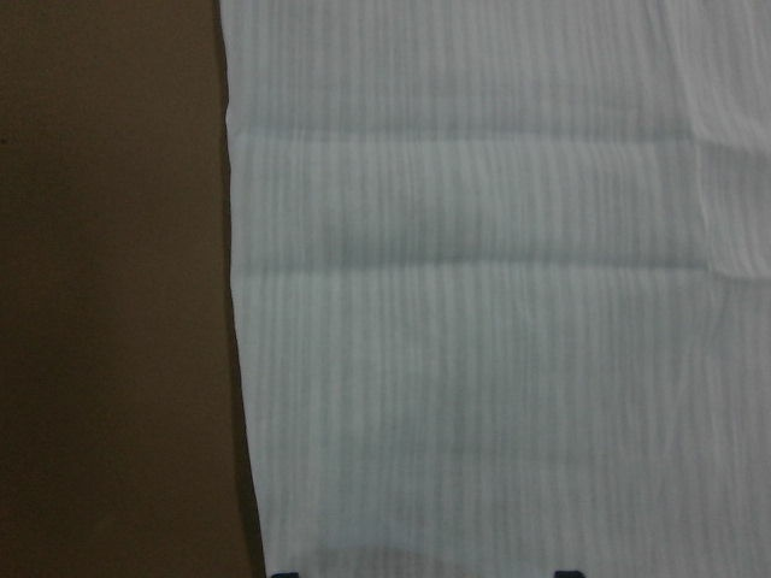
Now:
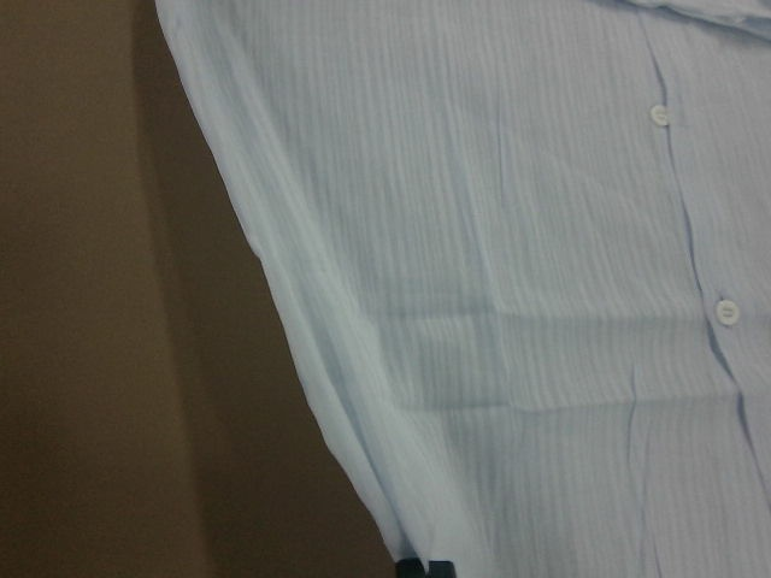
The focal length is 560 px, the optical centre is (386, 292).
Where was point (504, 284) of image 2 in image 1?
[704, 103]
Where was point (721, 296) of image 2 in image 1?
out of view
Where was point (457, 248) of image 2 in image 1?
[638, 48]
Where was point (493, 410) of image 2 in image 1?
[682, 273]
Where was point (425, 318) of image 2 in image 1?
[590, 140]
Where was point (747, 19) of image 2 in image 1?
out of view
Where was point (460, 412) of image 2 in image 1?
[634, 272]
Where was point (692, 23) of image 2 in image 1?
out of view
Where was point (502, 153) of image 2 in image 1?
out of view
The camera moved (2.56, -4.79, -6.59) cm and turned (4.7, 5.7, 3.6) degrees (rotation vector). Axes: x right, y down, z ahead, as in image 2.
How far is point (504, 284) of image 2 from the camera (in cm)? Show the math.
Match in image 1: (704, 103)
Lens distortion: small
Corrected for the turn = (704, 103) rotated by (-4.7, -5.7, -3.6) degrees = (618, 144)
Shift in y = 144 - 284 = -140 px
Pixels from centre = 144 - 292 = -148 px
Depth = (focal length · move down - pixels from centre · move ahead) / shift = (560 · (-4.79) - (-148) · (-6.59)) / (-140) = (-2682.4 - 975.32) / (-140) = -3657.72 / (-140) = 26.1 cm
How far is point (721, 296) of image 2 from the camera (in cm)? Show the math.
Match in image 1: out of view, so can't triangulate
Depth by eye ≈ 27.3 cm
